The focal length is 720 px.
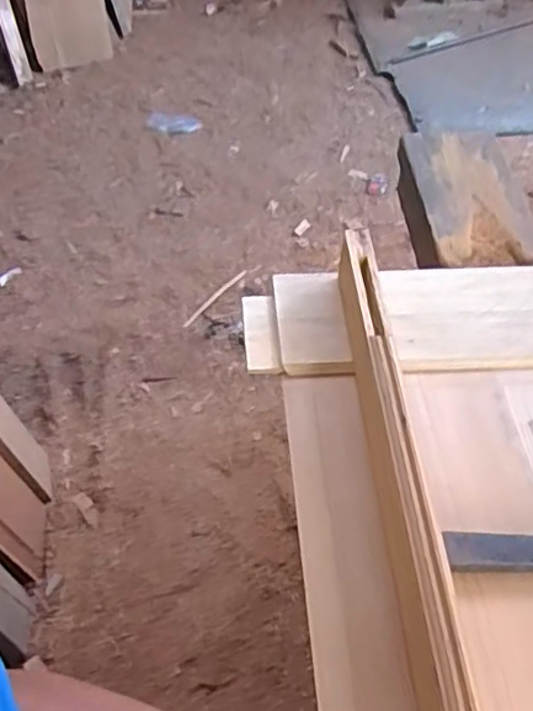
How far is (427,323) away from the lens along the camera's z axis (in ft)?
3.615

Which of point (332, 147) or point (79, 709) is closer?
point (79, 709)

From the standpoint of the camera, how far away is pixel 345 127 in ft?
9.076

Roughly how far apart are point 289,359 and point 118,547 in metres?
0.805

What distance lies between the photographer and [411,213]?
1361 mm

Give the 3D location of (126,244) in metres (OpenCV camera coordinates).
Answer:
(-0.458, -0.352, 2.359)

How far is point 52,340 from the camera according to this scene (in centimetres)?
204.1

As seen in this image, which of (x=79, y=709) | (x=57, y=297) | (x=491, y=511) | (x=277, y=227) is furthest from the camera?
(x=277, y=227)

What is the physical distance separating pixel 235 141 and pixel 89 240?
0.720 m

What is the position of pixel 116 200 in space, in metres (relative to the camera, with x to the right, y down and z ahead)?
(-0.515, -0.519, 2.491)

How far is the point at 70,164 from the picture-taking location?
270.9cm

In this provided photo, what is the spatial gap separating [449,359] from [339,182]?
4.992ft

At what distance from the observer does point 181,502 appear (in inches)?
67.39

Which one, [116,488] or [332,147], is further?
[332,147]

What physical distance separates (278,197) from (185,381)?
31.49 inches

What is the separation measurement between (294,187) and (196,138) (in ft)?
1.550

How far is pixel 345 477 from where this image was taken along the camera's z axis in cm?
97.4

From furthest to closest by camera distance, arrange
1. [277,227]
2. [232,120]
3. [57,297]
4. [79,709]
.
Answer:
[232,120] → [277,227] → [57,297] → [79,709]

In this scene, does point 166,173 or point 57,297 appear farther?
point 166,173

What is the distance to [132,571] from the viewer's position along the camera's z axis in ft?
5.200

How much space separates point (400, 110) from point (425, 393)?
2.026 meters

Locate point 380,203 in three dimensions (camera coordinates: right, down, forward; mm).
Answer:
(371, -491, 2475)

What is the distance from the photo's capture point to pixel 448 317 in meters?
1.108
